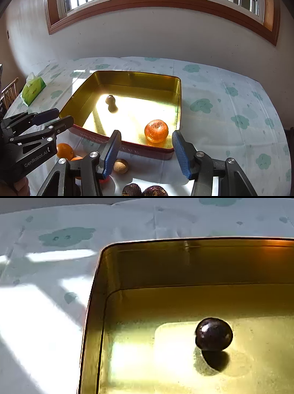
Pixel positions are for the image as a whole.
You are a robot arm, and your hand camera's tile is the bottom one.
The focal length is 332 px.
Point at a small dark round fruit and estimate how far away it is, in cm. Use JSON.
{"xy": [214, 334], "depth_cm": 22.9}
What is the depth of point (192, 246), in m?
0.265
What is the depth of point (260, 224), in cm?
38.3
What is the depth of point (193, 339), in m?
0.252
